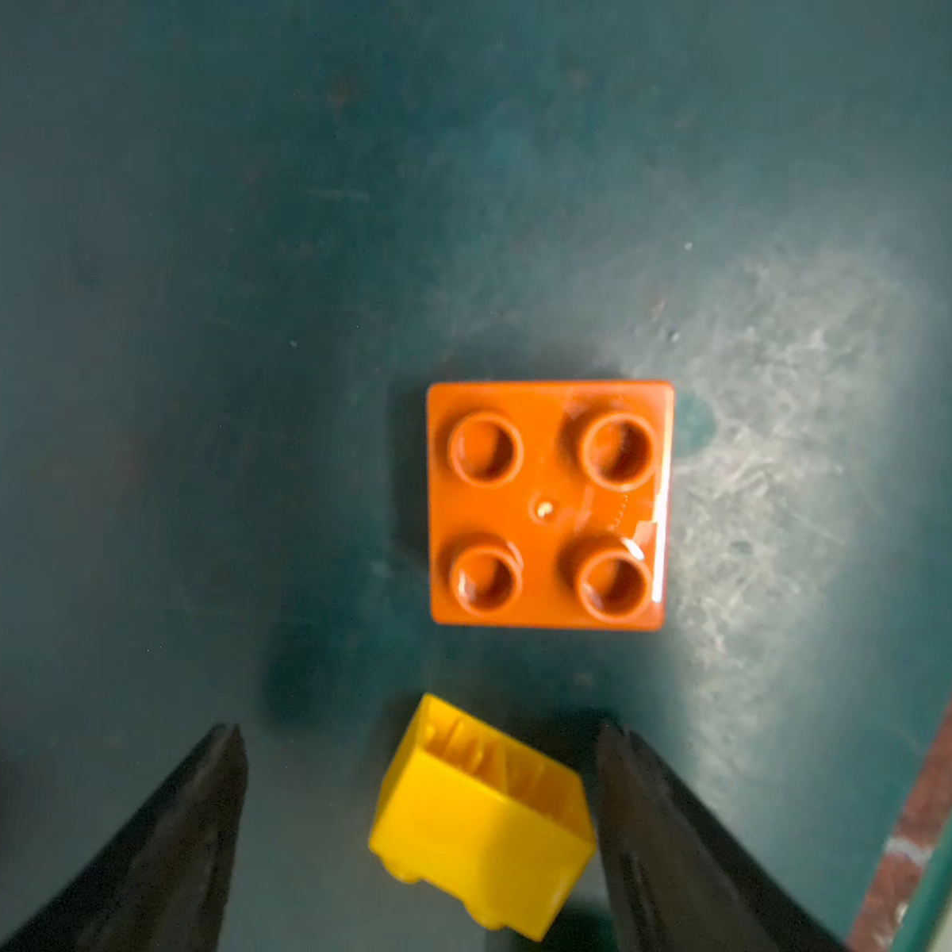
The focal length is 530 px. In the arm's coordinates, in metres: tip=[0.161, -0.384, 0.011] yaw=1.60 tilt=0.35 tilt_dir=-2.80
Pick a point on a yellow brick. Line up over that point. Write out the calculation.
Yellow brick: at (482, 823)
Going straight down, the gripper lands at: (426, 763)
Gap right in the picture ≈ 0.010 m
Gap up in the picture ≈ 0.003 m
Picture right, in the arm's axes = (cos(yaw), sin(yaw)) = (cos(1.60), sin(1.60)) = (-0.029, 1.000)
Picture up, in the arm's axes = (-sin(yaw), cos(yaw)) = (-1.000, -0.029)
Move = gap right × picture right + gap up × picture up = 0.010 × (-0.029, 1.000) + 0.003 × (-1.000, -0.029) = (-0.003, 0.010) m
New position = tip + move = (0.161, -0.384) + (-0.003, 0.010) = (0.158, -0.374) m
Length of the move = √((-0.003)² + 0.010²) = 0.010 m
Already lined up (within 0.02 m)? 0.010 < 0.02, so yes
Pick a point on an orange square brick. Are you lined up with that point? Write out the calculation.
Orange square brick: at (550, 505)
Going straight down, the gripper lands at: (426, 763)
Gap right in the picture ≈ 0.018 m
Gap up in the picture ≈ 0.048 m
Picture right, in the arm's axes = (cos(yaw), sin(yaw)) = (cos(1.60), sin(1.60)) = (-0.029, 1.000)
Picture up, in the arm's axes = (-sin(yaw), cos(yaw)) = (-1.000, -0.029)
Move = gap right × picture right + gap up × picture up = 0.018 × (-0.029, 1.000) + 0.048 × (-1.000, -0.029) = (-0.049, 0.017) m
New position = tip + move = (0.161, -0.384) + (-0.049, 0.017) = (0.112, -0.367) m
Length of the move = √((-0.049)² + 0.017²) = 0.052 m
Lined up (within 0.02 m)? 0.052 ≥ 0.02, so no
